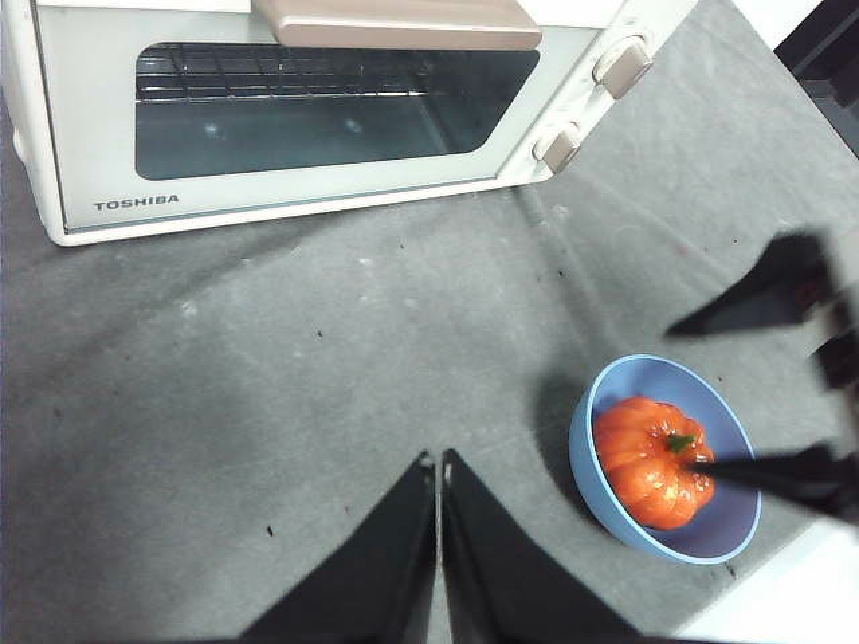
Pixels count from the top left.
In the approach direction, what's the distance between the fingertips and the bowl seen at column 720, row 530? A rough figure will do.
218 mm
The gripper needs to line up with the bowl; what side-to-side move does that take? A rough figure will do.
right: 179 mm
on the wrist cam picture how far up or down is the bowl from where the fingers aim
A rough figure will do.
down: 193 mm
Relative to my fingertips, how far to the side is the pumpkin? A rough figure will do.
right: 129 mm
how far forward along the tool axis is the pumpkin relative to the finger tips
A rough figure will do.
230 mm
